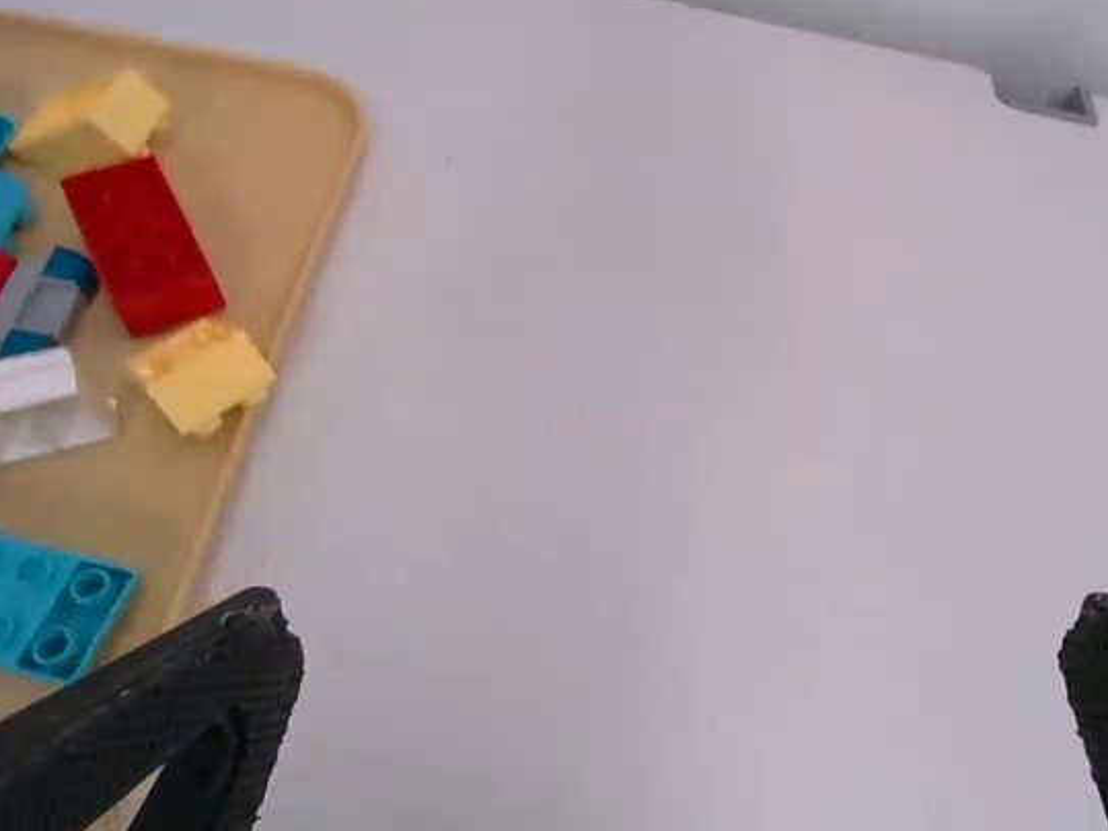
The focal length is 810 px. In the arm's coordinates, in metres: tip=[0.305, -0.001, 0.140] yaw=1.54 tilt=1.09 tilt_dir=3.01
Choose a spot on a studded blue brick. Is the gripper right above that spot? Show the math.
Studded blue brick: pixel (60, 611)
Spot straight below the gripper: (564, 808)
Offset right in the image ~ -0.143 m
Offset up in the image ~ 0.041 m
Image right, in the arm's axes = (cos(yaw), sin(yaw)) = (cos(1.54), sin(1.54)) = (0.031, 1.000)
Image up, in the arm's axes = (-sin(yaw), cos(yaw)) = (-1.000, 0.031)
Move = offset right * image right + offset up * image up = -0.143 * (0.031, 1.000) + 0.041 * (-1.000, 0.031) = (-0.045, -0.142) m
New position = tip + move = (0.305, -0.001) + (-0.045, -0.142) = (0.260, -0.143) m
Distance to move = sqrt((-0.045)**2 + (-0.142)**2) = 0.149 m
Lined up (within 0.02 m)? 0.149 >= 0.02, so no
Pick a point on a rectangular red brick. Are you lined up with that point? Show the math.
Rectangular red brick: pixel (142, 245)
Spot straight below the gripper: (564, 808)
Offset right in the image ~ -0.163 m
Offset up in the image ~ 0.163 m
Image right, in the arm's axes = (cos(yaw), sin(yaw)) = (cos(1.54), sin(1.54)) = (0.031, 1.000)
Image up, in the arm's axes = (-sin(yaw), cos(yaw)) = (-1.000, 0.031)
Move = offset right * image right + offset up * image up = -0.163 * (0.031, 1.000) + 0.163 * (-1.000, 0.031) = (-0.168, -0.158) m
New position = tip + move = (0.305, -0.001) + (-0.168, -0.158) = (0.137, -0.159) m
Distance to move = sqrt((-0.168)**2 + (-0.158)**2) = 0.231 m
Lined up (within 0.02 m)? 0.231 >= 0.02, so no
